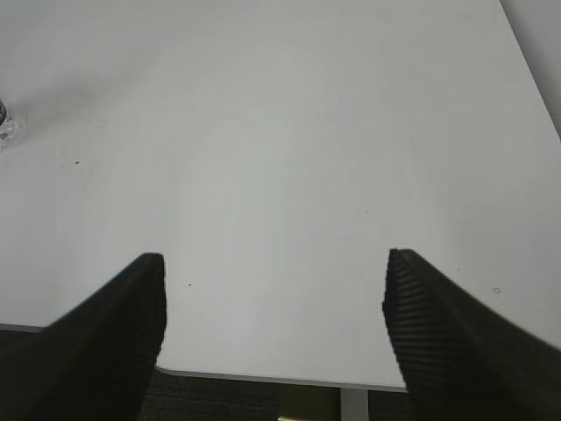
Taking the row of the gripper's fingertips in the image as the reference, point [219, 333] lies below it.
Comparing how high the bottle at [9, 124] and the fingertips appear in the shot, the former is higher.
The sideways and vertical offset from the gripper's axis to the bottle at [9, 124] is 0.26 metres to the left and 0.04 metres down.
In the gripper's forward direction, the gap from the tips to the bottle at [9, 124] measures 0.33 metres.
